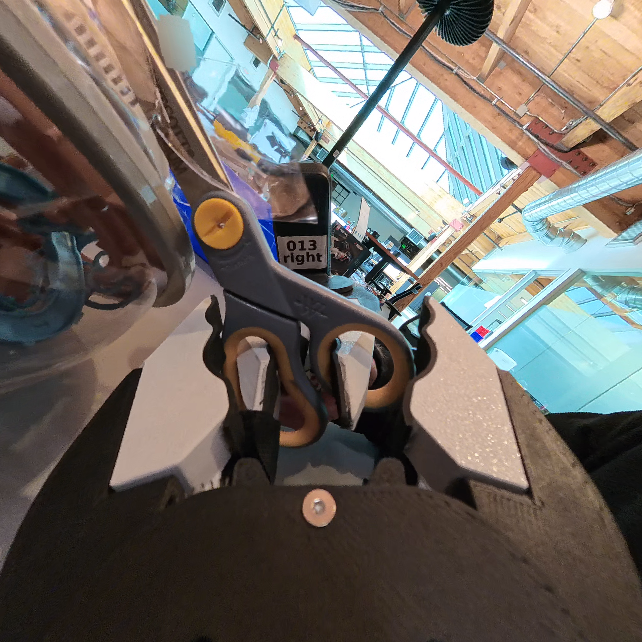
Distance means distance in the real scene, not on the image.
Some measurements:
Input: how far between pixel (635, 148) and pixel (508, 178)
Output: 1842 mm
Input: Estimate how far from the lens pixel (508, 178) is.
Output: 4103 mm
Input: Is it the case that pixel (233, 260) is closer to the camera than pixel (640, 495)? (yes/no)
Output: Yes
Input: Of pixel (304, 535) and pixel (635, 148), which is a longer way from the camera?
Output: Pixel (635, 148)
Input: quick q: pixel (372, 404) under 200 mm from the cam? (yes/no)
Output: Yes
